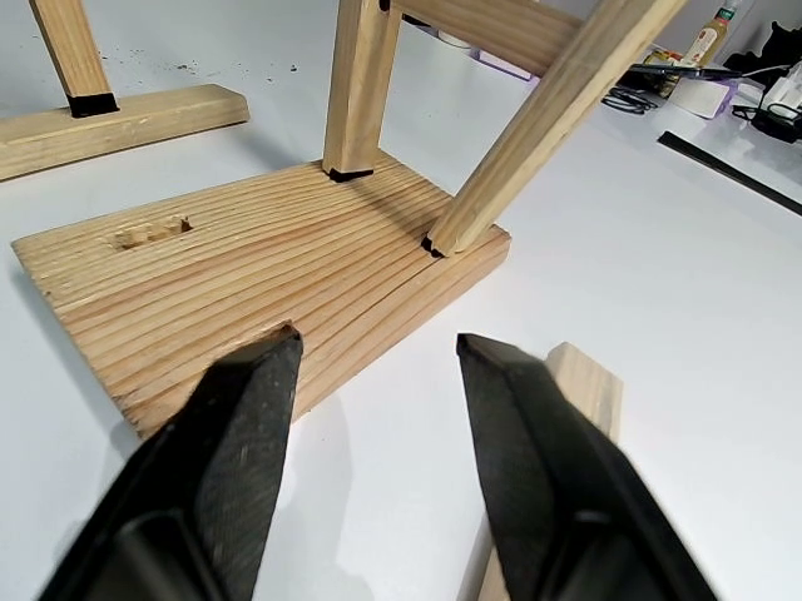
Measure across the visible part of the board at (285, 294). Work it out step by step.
Real size: about 22.6 cm
Opposite edges: (79, 349), (508, 236)
Size in the image = sqrt((508 - 79)^2 + (349 - 236)^2) = 444 px
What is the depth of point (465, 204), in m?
0.197
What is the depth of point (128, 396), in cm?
12.6
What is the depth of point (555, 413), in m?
0.066
